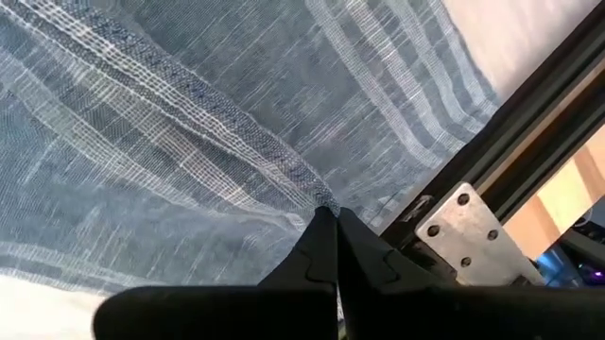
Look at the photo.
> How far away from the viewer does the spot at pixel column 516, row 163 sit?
approximately 22.9 centimetres
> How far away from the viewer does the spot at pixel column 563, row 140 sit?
approximately 23.1 centimetres
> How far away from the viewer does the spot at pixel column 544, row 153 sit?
approximately 23.3 centimetres
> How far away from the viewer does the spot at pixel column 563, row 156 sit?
approximately 23.6 centimetres
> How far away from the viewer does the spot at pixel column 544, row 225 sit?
approximately 28.7 centimetres
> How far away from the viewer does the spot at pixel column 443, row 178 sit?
approximately 21.2 centimetres
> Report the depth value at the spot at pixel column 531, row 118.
approximately 20.9 centimetres
